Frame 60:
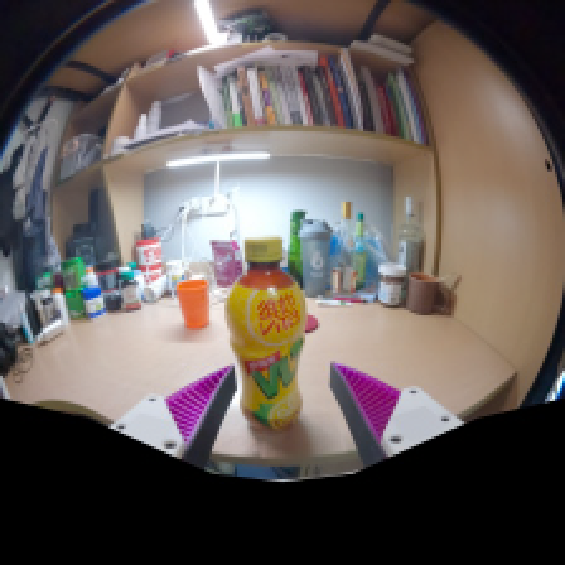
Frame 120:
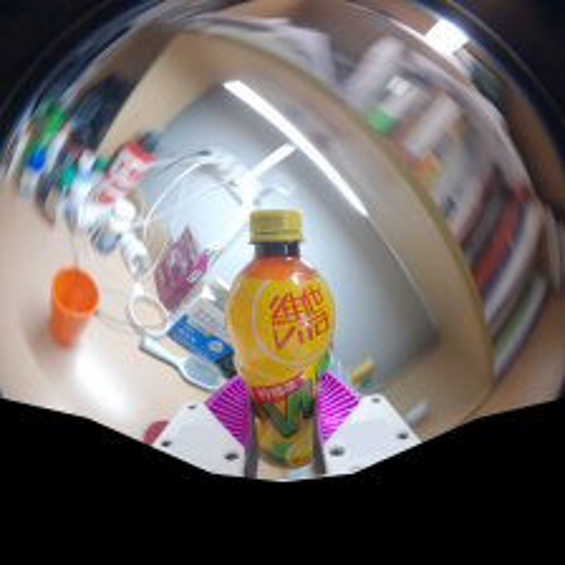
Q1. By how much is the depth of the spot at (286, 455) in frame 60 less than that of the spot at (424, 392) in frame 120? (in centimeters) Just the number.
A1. 25.6

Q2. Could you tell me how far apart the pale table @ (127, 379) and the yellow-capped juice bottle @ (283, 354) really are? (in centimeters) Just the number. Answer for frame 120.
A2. 30.8

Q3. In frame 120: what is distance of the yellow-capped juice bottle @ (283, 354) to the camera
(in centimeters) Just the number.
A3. 8.6

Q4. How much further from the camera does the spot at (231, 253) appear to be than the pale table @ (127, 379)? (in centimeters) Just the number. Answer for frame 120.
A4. 36.6

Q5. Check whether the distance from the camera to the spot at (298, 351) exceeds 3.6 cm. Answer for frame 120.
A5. yes

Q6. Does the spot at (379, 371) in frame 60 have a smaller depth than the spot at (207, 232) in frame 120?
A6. yes

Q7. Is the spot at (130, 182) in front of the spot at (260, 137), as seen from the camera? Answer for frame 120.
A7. yes

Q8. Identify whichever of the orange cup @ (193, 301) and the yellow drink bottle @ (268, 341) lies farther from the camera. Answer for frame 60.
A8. orange cup

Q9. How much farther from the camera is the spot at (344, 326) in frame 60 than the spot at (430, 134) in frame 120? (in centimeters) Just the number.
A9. 26.3

